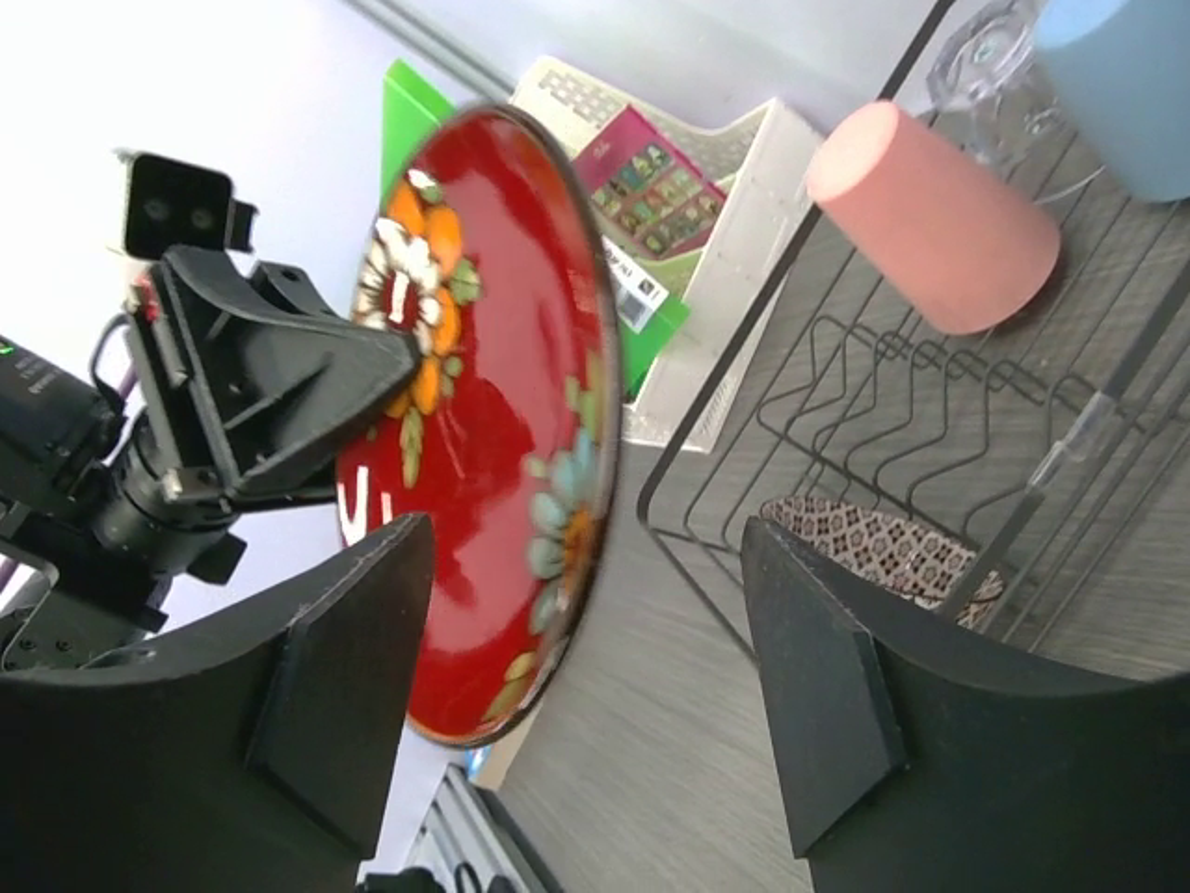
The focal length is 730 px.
Question: Please state where the barcode sticker is relative to the camera as three numbers (x, y, z) in inches, using axes x right, y down, z forward.
Answer: (1.3, -4.8, 23.0)

Question: pos of the cup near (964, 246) relative to cam, x right, y down, z forward, in inches
Answer: (7.7, -4.2, 15.2)

